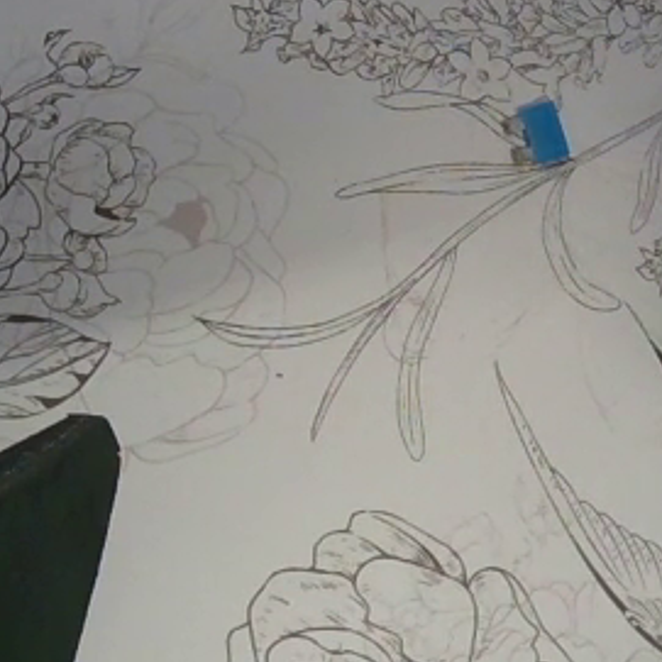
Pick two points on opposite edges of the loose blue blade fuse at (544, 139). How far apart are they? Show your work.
True size ≈ 2.1 cm
Edges: (532, 101), (553, 164)
Apparent size = √((553 - 532)² + (164 - 101)²) = 66 px
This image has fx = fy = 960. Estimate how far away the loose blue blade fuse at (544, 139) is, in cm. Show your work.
Distance = focal length · true size / apparent size = 960 · 2.1 / 66 = 30.5 cm
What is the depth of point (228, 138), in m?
0.28
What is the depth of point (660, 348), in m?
0.33
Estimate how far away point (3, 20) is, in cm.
25.4
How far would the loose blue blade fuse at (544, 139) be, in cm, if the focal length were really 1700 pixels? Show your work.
Distance = focal length · true size / apparent size = 1700 · 2.1 / 66 = 54.1 cm
